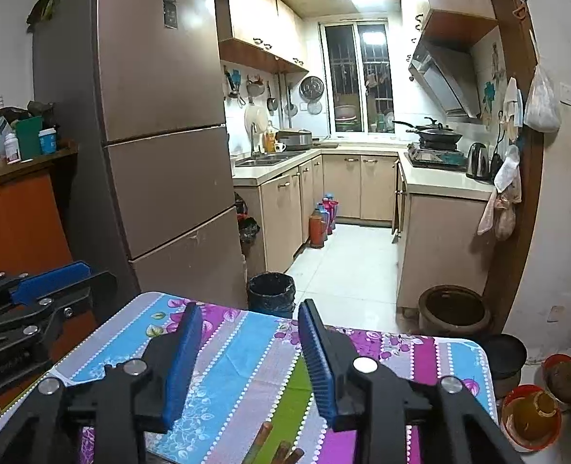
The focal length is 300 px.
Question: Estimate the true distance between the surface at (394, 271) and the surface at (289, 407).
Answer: Estimated: 6.4 feet.

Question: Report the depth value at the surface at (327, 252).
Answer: Somewhere near 8.2 feet.

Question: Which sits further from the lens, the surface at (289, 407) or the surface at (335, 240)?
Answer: The surface at (335, 240), by depth.

